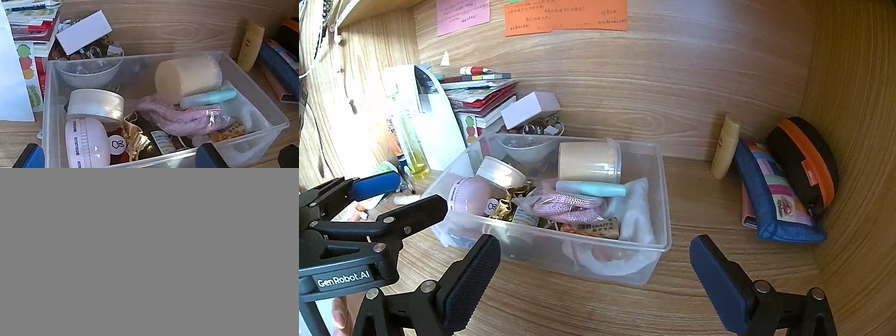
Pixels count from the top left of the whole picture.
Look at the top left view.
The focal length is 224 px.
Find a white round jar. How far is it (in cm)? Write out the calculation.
Location: (95, 104)
Opposite edges: (68, 102), (123, 110)
Apparent size = √((123 - 68)² + (110 - 102)²) = 56 px
Physical size ≈ 6.0 cm
Depth = focal length × physical size / apparent size = 224 × 6.0 / 56 = 24.0 cm
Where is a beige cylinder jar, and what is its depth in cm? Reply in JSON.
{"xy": [187, 77], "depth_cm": 23.9}
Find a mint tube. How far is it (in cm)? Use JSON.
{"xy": [208, 99], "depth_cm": 23.4}
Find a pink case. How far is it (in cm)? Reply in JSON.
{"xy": [85, 145], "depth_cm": 19.2}
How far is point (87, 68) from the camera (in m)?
0.285
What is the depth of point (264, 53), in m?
0.369
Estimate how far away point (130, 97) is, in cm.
32.9
